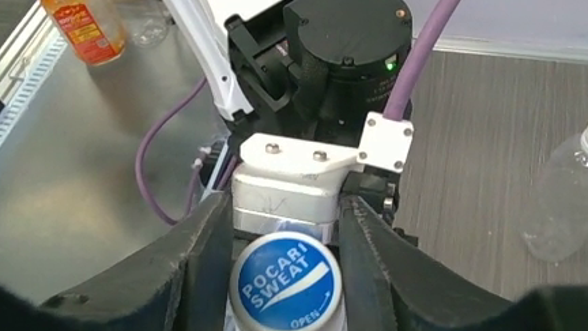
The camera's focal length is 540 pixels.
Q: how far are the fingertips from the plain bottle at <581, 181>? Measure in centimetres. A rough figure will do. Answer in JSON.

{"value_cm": 38}

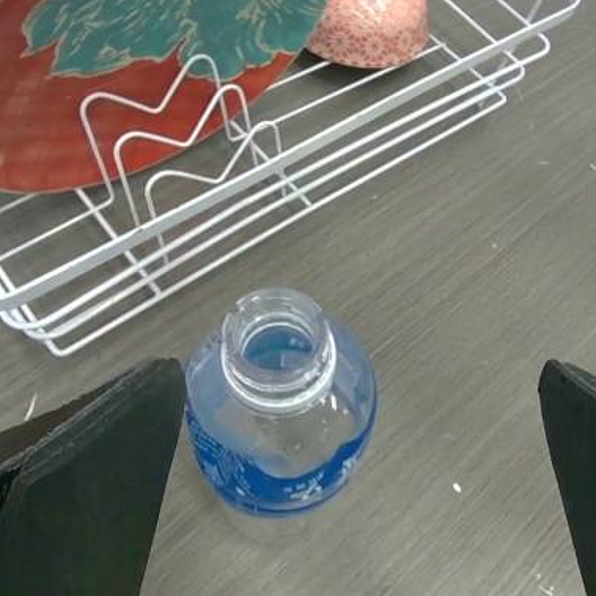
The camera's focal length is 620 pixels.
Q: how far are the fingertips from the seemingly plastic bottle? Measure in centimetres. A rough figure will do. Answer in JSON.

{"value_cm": 5}

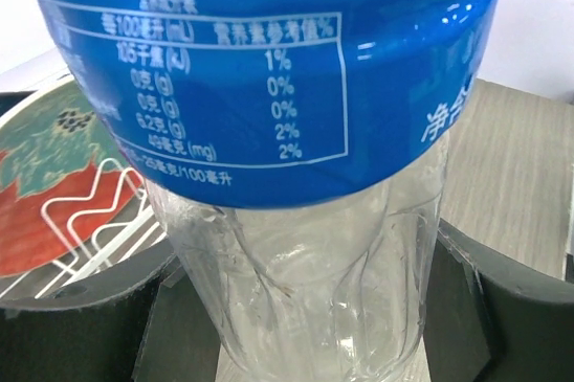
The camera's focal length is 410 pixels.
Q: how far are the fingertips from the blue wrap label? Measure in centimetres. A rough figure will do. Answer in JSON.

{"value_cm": 11}

